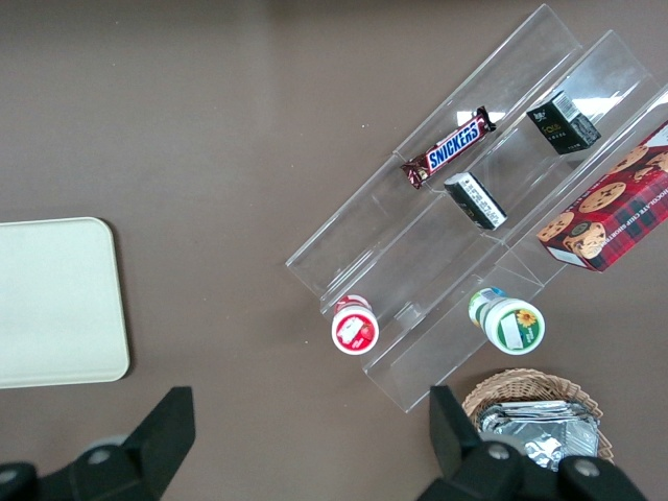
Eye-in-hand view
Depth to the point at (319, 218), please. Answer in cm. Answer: ~61.9 centimetres
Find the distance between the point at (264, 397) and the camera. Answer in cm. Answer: ~64.6 centimetres
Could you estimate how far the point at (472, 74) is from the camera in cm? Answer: ~59.4 centimetres
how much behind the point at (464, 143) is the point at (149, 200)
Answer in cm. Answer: ~9.9 centimetres
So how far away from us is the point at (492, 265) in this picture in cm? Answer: ~51.7 centimetres
